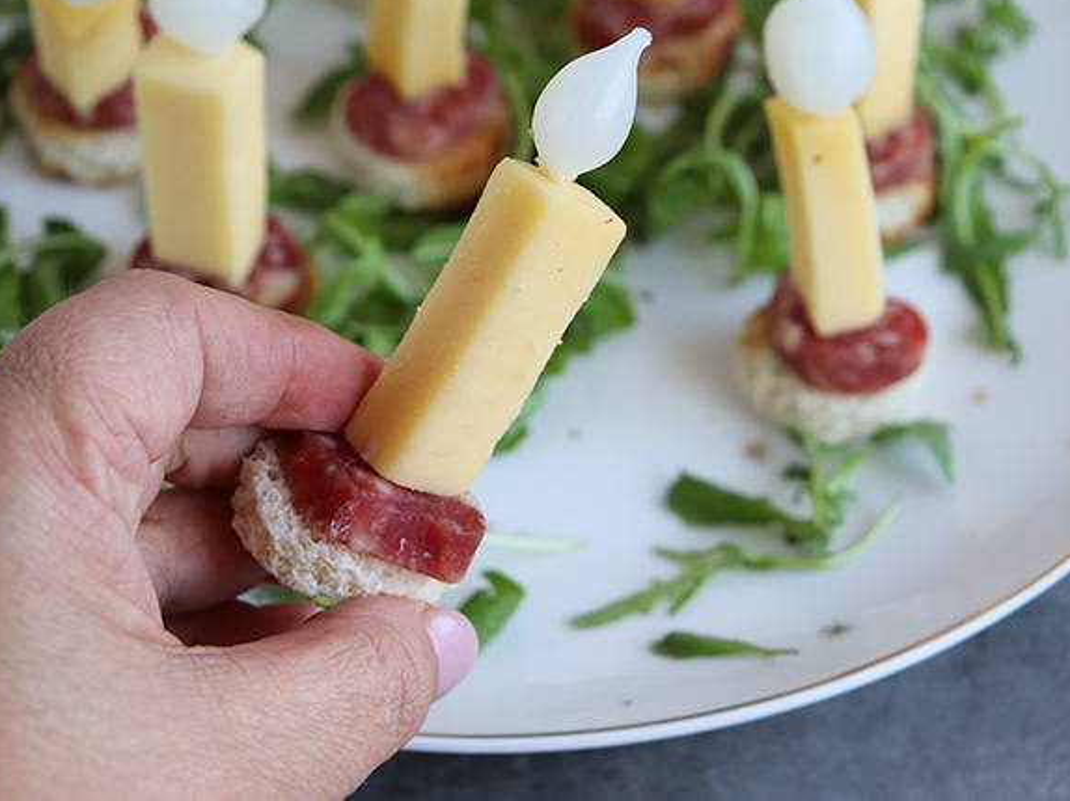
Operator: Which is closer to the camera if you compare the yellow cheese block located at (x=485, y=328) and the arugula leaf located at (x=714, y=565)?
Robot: the yellow cheese block
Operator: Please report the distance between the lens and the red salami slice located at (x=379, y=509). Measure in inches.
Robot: 12.3 inches
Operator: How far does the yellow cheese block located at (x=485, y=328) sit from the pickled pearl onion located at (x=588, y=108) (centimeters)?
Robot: 3.7 centimeters
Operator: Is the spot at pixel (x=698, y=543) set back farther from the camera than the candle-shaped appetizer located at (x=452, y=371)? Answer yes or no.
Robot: yes
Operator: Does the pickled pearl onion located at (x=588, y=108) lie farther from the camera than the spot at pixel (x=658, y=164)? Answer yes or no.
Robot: no
